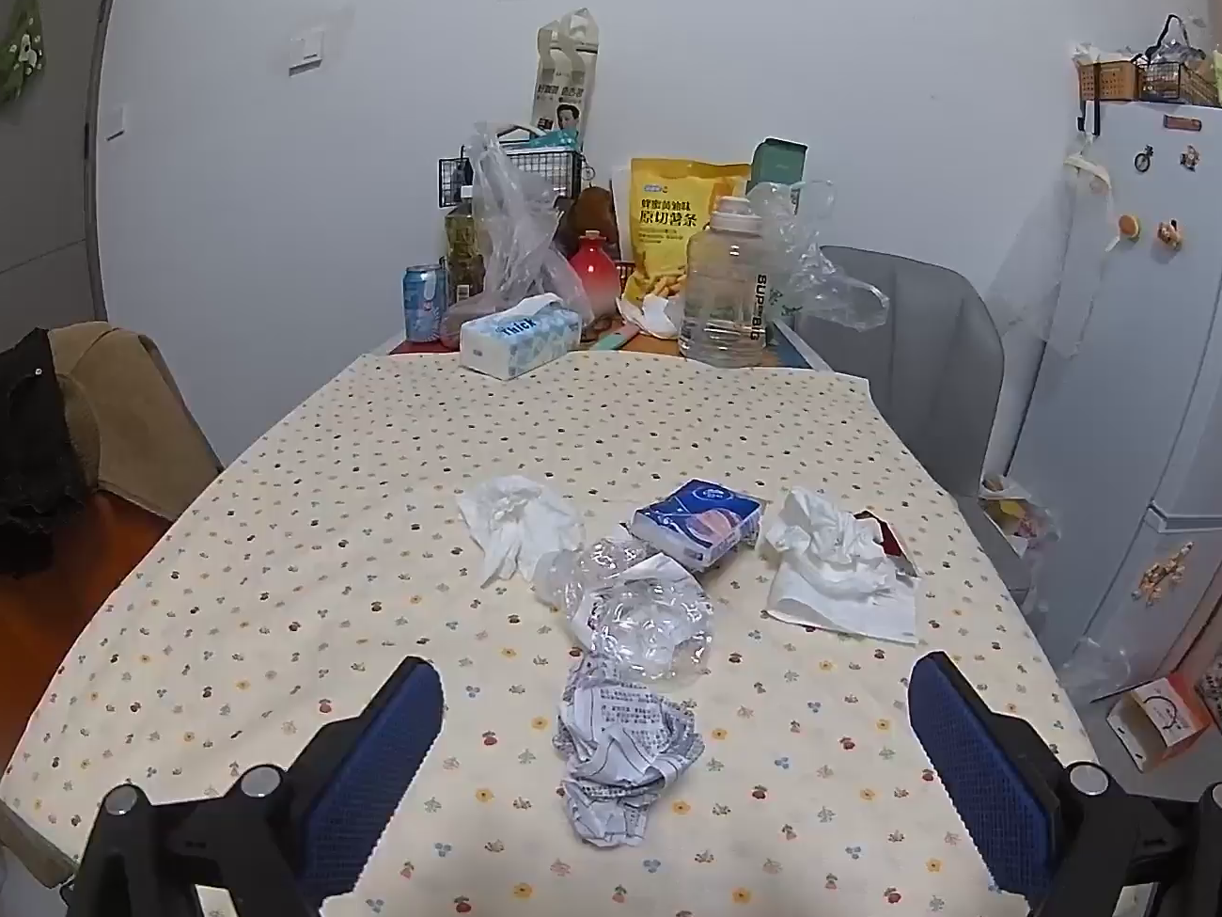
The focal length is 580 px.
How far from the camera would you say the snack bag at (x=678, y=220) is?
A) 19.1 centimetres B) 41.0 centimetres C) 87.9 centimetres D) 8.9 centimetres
C
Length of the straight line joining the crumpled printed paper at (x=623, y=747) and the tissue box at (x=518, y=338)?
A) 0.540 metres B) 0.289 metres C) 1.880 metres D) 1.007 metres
A
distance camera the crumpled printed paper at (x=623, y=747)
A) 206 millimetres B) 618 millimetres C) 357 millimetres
A
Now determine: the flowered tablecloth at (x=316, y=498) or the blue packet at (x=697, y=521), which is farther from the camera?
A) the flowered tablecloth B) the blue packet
A
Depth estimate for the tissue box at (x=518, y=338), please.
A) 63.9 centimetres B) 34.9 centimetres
A
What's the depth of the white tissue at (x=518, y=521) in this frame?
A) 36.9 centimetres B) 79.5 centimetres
A
